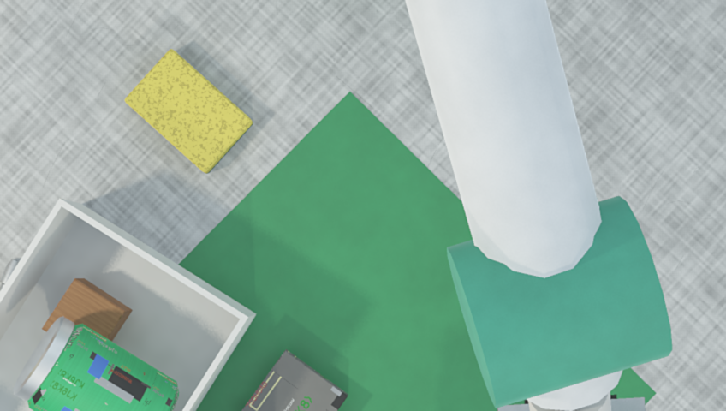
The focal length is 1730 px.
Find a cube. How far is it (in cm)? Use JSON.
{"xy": [91, 309], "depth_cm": 160.6}
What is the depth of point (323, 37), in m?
1.676
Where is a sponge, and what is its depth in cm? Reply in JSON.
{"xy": [188, 111], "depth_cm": 164.6}
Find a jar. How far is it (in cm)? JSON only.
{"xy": [91, 375], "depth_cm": 152.1}
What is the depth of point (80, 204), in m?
1.656
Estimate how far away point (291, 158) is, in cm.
167.1
